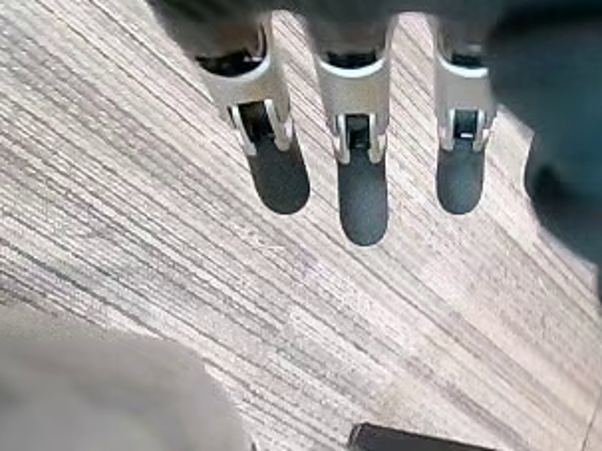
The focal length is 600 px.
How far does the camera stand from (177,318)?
0.405 metres

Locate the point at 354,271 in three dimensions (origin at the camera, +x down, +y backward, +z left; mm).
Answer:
(36, -480, -43)

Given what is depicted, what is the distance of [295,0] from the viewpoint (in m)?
0.081

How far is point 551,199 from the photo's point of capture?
0.055m

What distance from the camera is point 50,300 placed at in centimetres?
37.3

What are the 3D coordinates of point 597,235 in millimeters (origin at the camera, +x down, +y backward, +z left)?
(1, -51, -26)

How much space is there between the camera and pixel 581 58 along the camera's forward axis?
1.88 inches

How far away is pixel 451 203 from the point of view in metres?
0.182

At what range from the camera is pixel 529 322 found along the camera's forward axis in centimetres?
56.6

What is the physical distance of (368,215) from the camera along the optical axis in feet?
0.552

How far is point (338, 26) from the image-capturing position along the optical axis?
0.277 ft

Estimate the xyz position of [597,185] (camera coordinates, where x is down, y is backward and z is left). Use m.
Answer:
(-0.004, -0.050, -0.026)
